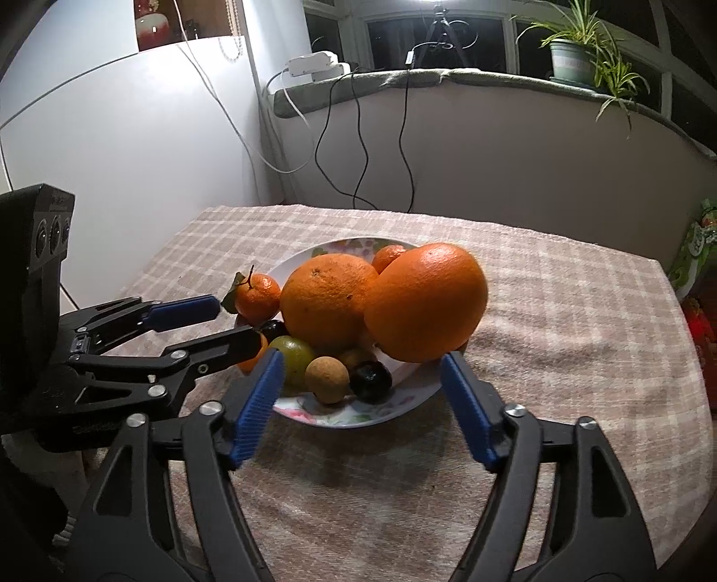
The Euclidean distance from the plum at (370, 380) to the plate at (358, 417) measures 2.2 cm.
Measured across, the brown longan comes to 2.9 cm.
